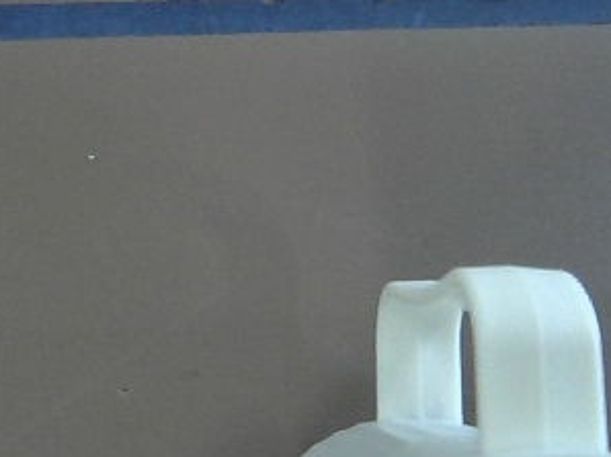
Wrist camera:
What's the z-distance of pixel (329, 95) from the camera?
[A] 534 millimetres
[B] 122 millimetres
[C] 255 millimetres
C
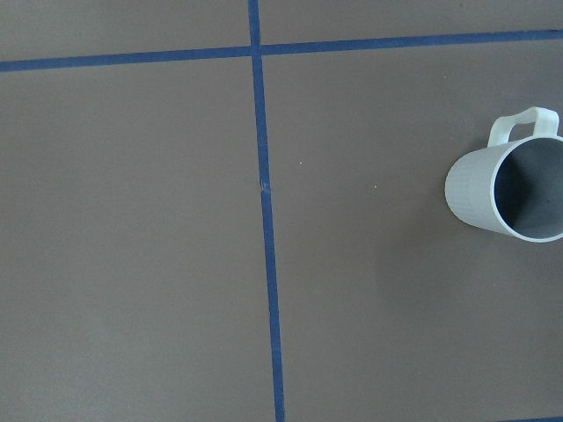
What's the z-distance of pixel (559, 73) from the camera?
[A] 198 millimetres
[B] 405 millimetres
B
